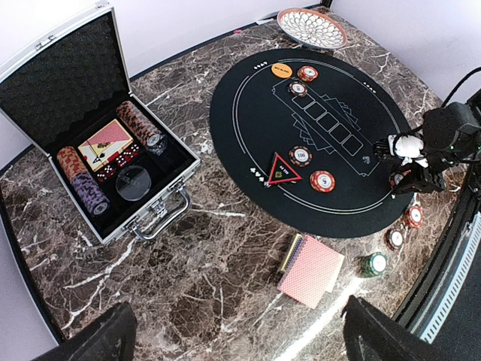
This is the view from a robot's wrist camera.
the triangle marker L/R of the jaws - right
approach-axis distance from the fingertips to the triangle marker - 348 mm
